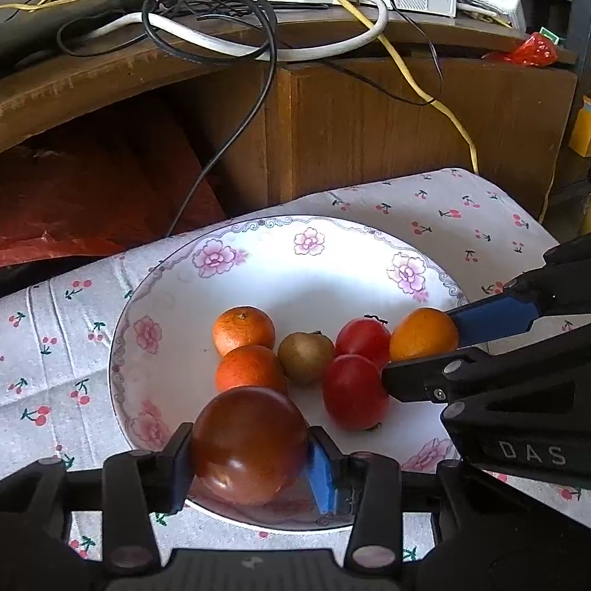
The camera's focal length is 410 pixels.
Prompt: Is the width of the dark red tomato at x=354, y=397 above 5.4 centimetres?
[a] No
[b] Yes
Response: a

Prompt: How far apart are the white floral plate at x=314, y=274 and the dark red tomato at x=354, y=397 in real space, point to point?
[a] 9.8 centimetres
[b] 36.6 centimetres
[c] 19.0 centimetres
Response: a

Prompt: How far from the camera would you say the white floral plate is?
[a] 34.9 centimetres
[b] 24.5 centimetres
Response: b

